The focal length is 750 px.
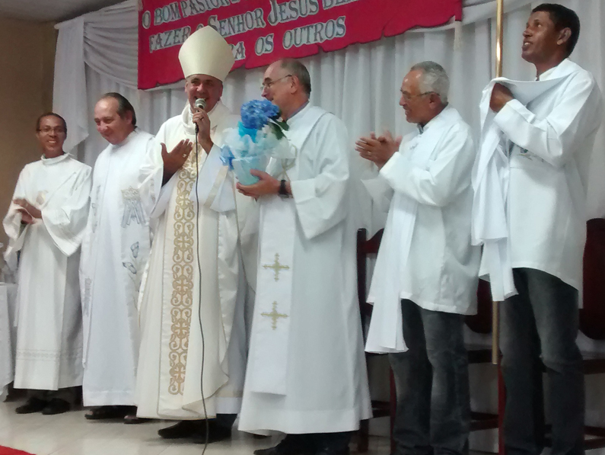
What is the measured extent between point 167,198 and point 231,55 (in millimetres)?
836

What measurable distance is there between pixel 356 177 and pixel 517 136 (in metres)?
1.09

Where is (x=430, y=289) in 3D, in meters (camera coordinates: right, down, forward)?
(0.50, 0.24, 2.93)

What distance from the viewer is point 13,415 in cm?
456

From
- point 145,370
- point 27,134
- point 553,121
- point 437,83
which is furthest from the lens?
point 27,134

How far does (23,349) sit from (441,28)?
3.14 meters

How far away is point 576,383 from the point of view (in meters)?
2.61

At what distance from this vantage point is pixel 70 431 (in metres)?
4.01

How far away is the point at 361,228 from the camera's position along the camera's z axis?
3891 millimetres

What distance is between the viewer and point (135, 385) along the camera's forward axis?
4164 millimetres

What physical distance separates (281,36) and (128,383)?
224cm

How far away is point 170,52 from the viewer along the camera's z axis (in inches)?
209

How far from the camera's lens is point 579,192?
272 cm

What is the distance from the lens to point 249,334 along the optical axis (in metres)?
3.81

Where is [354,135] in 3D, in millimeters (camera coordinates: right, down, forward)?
(293, -522, 4262)

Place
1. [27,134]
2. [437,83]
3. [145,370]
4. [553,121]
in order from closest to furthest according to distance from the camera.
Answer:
[553,121]
[437,83]
[145,370]
[27,134]

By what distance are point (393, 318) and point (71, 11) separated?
14.5ft

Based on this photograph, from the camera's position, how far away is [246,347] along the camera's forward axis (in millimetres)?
3779

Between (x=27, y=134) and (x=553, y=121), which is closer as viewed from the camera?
(x=553, y=121)

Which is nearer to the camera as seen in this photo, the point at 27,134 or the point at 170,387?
the point at 170,387

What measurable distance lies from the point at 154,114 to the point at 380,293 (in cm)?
309

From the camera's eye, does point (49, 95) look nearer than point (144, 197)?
No

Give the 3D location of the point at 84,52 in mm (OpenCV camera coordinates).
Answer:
(-1751, -1397, 6028)
